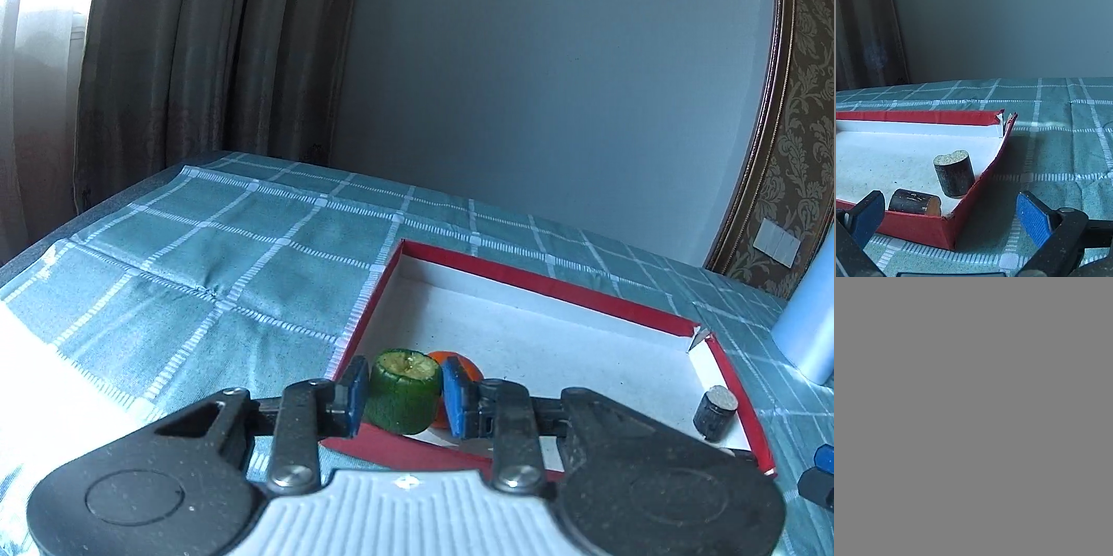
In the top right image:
Query: As seen in the photo, which lies farther from the camera: the spot at x=1020, y=16 or the teal checked tablecloth at x=1104, y=149?
a: the teal checked tablecloth at x=1104, y=149
b: the spot at x=1020, y=16
Result: b
Query: For the spot at x=907, y=123 and the spot at x=993, y=254, whose distance to the camera is larger?
a: the spot at x=907, y=123
b: the spot at x=993, y=254
Result: a
Query: Report the depth value at the spot at x=941, y=90.
a: 31 cm
b: 59 cm
Result: b
